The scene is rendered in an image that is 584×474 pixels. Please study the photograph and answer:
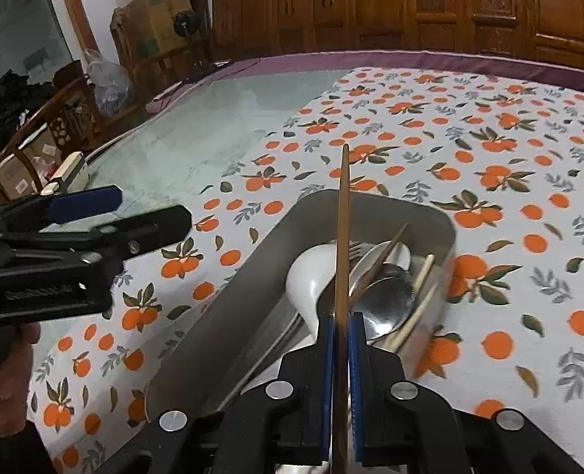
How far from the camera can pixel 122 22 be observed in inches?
59.24

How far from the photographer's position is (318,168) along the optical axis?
39.0 cm

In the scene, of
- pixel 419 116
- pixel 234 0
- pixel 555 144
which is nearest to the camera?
pixel 555 144

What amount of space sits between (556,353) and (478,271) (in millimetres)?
87

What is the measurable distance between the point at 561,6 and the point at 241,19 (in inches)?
59.61

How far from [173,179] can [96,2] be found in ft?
6.715

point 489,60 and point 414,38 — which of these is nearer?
point 489,60

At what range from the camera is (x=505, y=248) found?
230 millimetres

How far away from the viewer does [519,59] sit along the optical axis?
84.1 cm

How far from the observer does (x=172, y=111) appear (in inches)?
32.30

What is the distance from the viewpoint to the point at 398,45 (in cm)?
112.0

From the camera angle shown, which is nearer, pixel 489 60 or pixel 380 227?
pixel 380 227

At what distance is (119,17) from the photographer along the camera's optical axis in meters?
1.487

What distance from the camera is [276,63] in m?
1.374

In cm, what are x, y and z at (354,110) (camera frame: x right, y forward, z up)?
(9.1, 48.9, 19.4)

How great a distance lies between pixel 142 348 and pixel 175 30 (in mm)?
1825

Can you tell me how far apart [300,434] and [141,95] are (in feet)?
6.392

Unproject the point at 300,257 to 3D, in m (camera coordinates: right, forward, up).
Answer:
(0.006, 0.247, -0.015)

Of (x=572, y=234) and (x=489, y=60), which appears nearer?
(x=572, y=234)

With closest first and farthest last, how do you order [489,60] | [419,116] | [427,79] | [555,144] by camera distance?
[555,144], [419,116], [427,79], [489,60]

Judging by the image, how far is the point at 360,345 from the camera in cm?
9.5

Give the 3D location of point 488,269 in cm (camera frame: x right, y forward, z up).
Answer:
(14.6, 22.3, -2.5)

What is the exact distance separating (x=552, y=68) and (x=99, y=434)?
129.5cm
